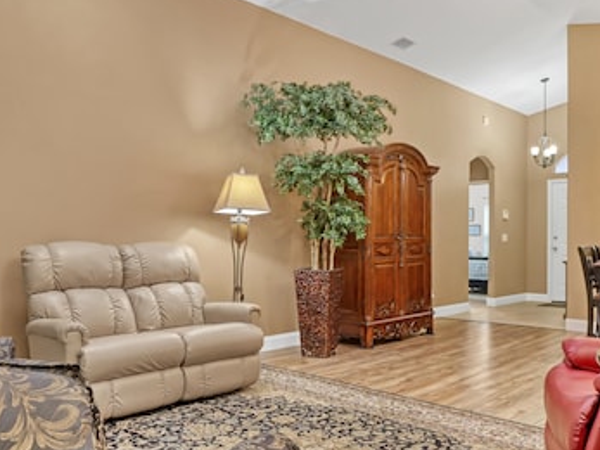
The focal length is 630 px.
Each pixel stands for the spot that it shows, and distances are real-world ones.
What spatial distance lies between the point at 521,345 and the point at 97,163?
4283 millimetres

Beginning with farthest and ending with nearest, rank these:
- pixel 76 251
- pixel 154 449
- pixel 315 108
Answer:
pixel 315 108
pixel 76 251
pixel 154 449

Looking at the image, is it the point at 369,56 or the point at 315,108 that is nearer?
the point at 315,108

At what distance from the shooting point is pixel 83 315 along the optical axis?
4.02 m

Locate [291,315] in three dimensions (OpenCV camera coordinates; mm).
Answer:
(-83, 879, 6065)

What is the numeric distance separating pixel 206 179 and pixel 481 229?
7093mm

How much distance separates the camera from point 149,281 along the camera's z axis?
4.49 meters

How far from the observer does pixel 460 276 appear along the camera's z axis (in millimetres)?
8621

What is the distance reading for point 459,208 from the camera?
854 cm

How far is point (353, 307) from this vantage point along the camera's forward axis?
20.2ft

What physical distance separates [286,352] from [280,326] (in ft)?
0.97

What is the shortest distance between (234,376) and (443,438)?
1.47 m

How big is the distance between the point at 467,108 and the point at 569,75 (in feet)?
5.91

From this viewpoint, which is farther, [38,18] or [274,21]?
[274,21]

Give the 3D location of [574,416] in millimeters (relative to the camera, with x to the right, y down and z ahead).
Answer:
(962, 668, 2188)

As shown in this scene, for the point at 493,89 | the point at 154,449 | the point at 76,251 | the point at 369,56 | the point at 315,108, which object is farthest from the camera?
the point at 493,89

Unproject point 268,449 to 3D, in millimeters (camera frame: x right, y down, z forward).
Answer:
(-69, 496, 1390)

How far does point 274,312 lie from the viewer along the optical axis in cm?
590

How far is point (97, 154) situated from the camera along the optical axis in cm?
459

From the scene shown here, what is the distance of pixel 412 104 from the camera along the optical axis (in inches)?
299

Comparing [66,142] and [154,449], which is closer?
[154,449]

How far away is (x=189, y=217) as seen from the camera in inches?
205

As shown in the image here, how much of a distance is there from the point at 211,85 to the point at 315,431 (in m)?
3.14
